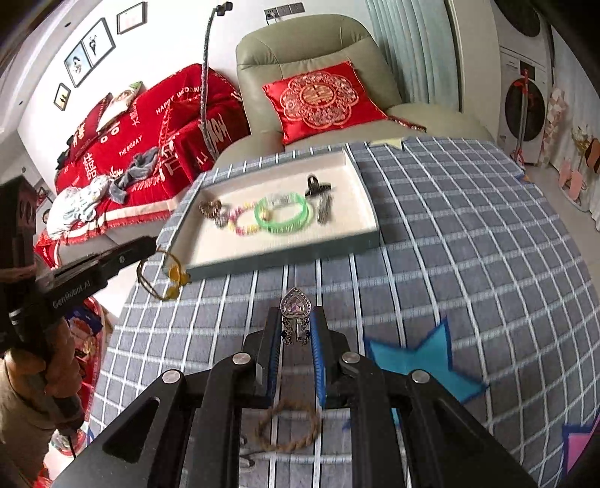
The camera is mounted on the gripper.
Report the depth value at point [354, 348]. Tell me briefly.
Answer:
It's about 19.5 cm away.
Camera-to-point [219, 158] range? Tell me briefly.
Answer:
73.7 cm.
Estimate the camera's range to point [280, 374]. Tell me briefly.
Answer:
19.8 cm from the camera.
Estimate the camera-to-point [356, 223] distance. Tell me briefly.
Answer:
It's 29.1 cm away.
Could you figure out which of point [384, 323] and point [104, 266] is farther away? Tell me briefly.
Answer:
That's point [384, 323].
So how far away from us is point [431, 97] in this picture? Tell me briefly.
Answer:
Roughly 72.9 cm.
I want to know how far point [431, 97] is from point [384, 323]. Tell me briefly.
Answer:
It comes to 109.7 cm.
